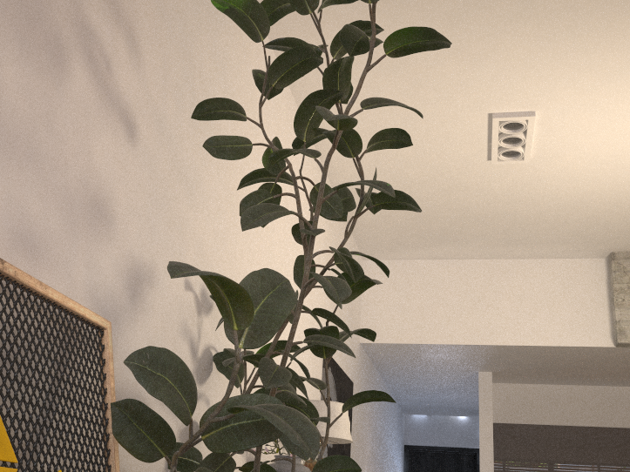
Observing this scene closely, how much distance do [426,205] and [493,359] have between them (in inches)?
84.7

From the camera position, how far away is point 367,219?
652 centimetres

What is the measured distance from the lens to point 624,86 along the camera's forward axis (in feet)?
14.5

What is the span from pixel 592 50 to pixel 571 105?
0.57 m

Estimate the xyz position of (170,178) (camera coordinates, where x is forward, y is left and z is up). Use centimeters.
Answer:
(280, 53, 21)

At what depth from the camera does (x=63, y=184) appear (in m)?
2.07

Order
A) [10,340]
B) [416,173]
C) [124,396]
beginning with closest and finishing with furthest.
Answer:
[10,340], [124,396], [416,173]

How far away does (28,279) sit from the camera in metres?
1.77

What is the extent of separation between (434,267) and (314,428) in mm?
5975

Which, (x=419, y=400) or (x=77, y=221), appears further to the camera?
(x=419, y=400)

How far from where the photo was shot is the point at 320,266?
8.19 ft

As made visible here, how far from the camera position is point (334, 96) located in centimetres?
265

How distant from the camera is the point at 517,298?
7096 mm

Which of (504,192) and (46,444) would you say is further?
(504,192)

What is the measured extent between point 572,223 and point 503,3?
2999 mm

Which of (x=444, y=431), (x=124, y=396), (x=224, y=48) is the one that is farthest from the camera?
(x=444, y=431)

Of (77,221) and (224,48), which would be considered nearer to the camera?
(77,221)

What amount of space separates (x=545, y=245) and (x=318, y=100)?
4.69 meters

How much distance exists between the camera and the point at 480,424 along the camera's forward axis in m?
7.96

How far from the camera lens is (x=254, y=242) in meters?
3.86

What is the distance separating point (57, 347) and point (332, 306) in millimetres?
4116

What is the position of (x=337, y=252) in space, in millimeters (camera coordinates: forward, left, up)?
(2124, -62, -44)

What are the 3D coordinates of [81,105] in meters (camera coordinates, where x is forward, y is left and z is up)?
(2.17, 0.66, 0.37)
